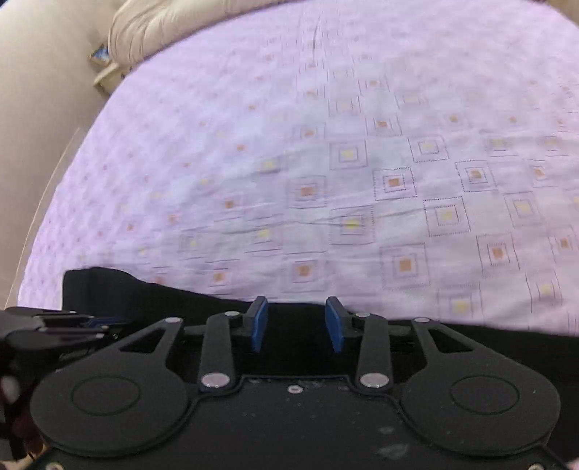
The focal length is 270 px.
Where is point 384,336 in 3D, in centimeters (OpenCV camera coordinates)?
(3.0, 3.2, 7.8)

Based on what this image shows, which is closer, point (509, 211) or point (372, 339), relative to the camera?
point (372, 339)

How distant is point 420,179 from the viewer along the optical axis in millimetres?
176

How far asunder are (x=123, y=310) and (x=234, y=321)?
16.5 centimetres

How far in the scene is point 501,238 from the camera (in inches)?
5.42

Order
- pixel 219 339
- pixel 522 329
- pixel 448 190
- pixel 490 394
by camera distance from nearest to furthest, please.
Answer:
pixel 490 394, pixel 219 339, pixel 522 329, pixel 448 190

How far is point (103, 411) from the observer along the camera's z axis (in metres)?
0.04

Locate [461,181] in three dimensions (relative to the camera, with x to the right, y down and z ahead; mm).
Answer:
(121, -39, 164)

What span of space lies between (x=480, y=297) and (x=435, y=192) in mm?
77

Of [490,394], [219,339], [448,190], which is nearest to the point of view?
[490,394]

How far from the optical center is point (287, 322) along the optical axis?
5.82 inches

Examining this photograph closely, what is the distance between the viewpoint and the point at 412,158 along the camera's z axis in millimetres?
185

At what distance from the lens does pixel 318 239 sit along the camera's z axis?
183 mm

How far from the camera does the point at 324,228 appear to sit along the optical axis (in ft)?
0.61

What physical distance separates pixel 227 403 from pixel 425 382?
0.04 m

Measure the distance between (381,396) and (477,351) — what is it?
0.03 meters

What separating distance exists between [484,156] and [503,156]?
19 mm

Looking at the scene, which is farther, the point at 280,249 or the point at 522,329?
the point at 280,249

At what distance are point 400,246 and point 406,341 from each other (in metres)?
0.09

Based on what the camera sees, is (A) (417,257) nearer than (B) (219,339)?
No

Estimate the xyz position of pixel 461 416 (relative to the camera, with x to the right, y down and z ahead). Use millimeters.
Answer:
(36, 38, 39)

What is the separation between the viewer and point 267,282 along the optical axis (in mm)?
181

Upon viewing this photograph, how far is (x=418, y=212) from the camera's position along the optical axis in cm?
16.7
